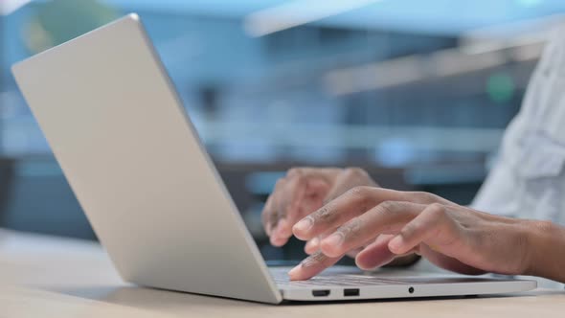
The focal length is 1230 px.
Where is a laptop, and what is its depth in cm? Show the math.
Position in the image: (173, 179)
Opposite edges: (12, 68), (522, 290)
Apparent size = √((522 − 12)² + (290 − 68)²) = 556 px
Actual size ≈ 39.0 cm
Depth = focal length × actual size ÷ apparent size = 1230 × 39.0 ÷ 556 = 86.3 cm
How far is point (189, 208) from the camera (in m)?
0.834
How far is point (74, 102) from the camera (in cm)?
89.7
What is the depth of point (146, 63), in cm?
79.0
